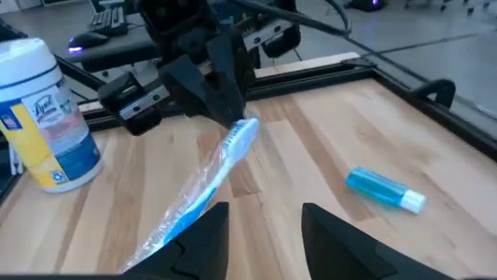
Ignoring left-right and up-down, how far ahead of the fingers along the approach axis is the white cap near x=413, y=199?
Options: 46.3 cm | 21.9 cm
21.9 cm
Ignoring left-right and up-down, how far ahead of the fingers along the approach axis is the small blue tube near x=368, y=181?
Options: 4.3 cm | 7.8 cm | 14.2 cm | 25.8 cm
25.8 cm
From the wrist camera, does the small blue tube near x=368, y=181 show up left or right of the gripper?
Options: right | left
right
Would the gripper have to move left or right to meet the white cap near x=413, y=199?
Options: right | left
right
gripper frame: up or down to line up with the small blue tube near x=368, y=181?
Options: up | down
down
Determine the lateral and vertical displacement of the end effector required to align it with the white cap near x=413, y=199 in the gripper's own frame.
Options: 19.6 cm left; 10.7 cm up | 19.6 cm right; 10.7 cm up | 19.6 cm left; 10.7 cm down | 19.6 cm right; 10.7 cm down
19.6 cm right; 10.7 cm down
